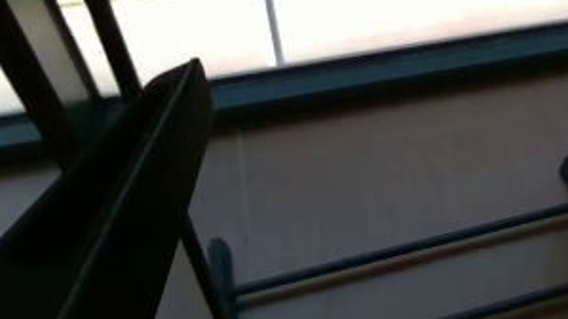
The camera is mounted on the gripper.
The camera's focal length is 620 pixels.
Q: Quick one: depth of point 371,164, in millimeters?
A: 1286
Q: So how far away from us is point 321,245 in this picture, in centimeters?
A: 117.5
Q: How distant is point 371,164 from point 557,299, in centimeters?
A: 45.1
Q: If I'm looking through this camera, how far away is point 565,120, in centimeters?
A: 129.3
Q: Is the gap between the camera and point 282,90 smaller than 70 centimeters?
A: no
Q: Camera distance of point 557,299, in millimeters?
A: 1030
